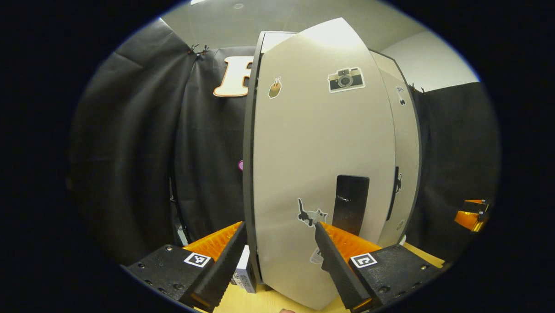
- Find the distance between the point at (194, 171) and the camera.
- about 631 mm
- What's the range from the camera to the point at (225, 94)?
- about 620 mm
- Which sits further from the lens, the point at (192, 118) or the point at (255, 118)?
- the point at (192, 118)
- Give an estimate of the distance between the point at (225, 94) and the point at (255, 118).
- about 452 mm
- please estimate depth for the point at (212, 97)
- about 636 mm
